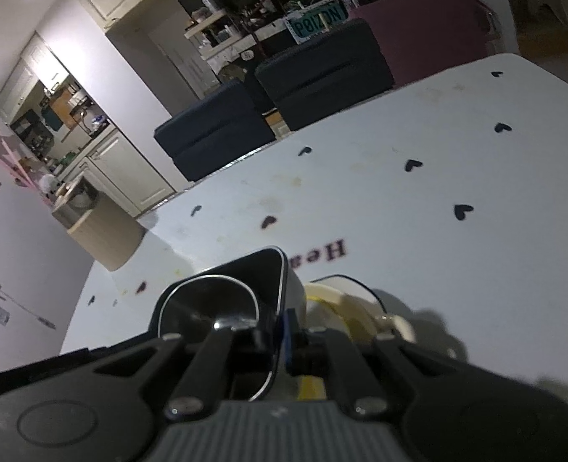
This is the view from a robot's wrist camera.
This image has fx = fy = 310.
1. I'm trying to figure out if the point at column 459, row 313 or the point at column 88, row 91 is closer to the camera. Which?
the point at column 459, row 313
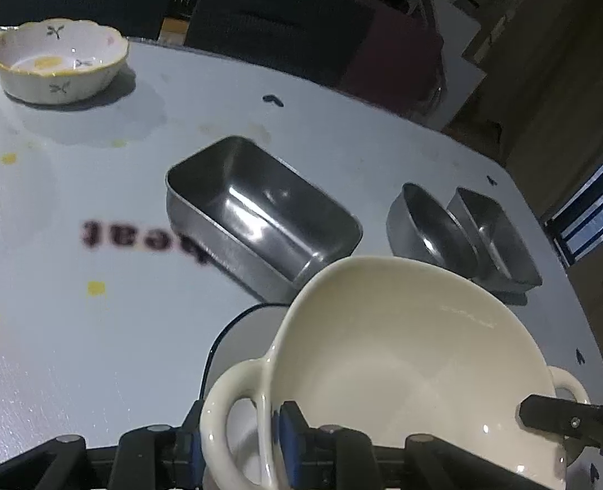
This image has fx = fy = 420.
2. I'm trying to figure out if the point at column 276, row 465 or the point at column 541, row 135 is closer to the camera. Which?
the point at column 276, row 465
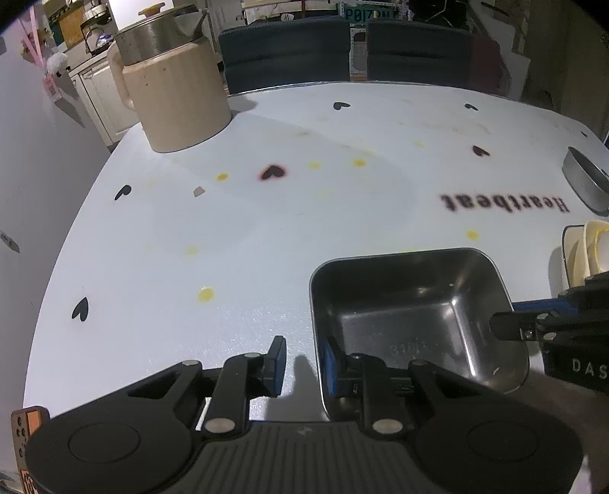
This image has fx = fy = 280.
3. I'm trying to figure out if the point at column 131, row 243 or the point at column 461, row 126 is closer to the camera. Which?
the point at column 131, row 243
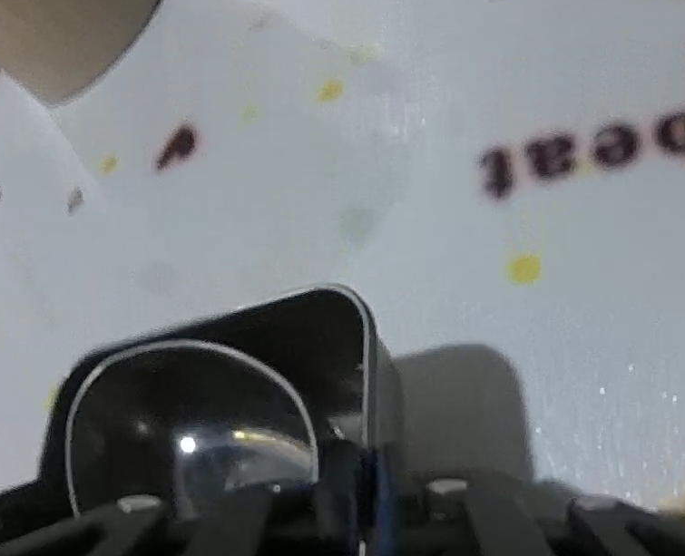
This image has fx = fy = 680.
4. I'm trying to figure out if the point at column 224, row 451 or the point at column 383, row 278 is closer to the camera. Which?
the point at column 224, row 451
